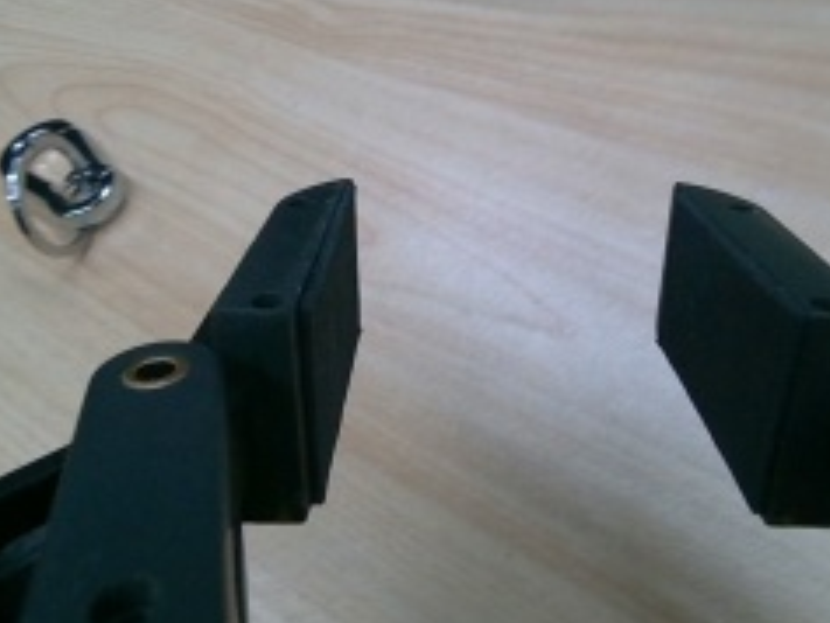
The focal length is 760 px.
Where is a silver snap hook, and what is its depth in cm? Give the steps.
Location: (68, 208)
Edge pixels: (18, 223), (92, 149)
Size in the image = sqrt((92 - 18)^2 + (223 - 149)^2) = 105 px
Real size: about 2.7 cm
Depth = focal length * real size / size in the image = 760 * 2.7 / 105 = 19.5 cm
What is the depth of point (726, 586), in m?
0.122
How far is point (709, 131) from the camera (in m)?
0.177
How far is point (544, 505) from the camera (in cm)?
13.5
